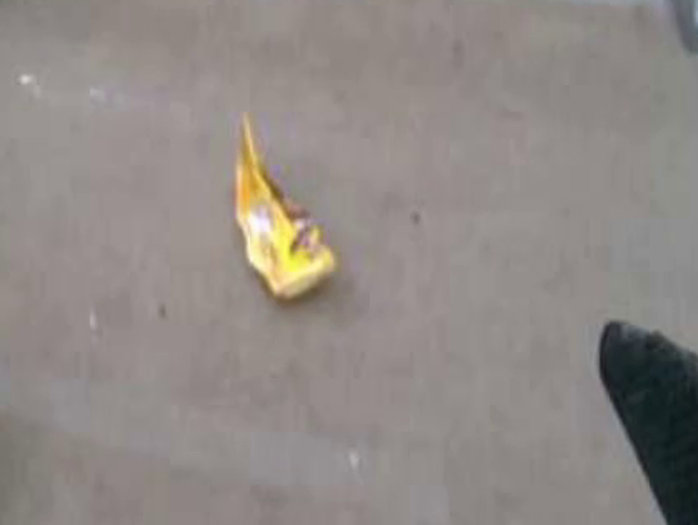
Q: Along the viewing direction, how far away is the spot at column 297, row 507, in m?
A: 0.62 metres
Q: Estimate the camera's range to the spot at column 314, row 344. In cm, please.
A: 75 centimetres
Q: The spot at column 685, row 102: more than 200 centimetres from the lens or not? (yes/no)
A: no
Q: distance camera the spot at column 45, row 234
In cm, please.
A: 83 centimetres
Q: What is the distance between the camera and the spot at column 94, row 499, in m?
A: 0.60 metres
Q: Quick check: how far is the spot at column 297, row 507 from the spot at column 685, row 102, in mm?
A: 745 millimetres
